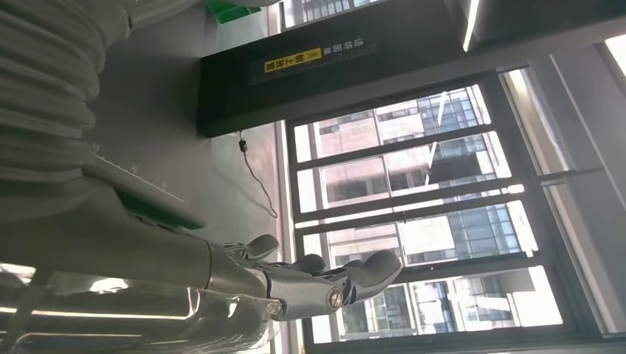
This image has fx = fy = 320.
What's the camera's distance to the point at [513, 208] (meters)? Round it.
2.24 meters
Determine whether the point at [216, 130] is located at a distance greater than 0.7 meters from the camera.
no
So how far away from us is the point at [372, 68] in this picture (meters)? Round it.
0.44 meters
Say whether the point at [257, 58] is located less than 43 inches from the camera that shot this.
yes
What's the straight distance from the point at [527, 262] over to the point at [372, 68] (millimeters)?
2252 millimeters
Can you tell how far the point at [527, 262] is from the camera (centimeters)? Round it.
210 centimeters
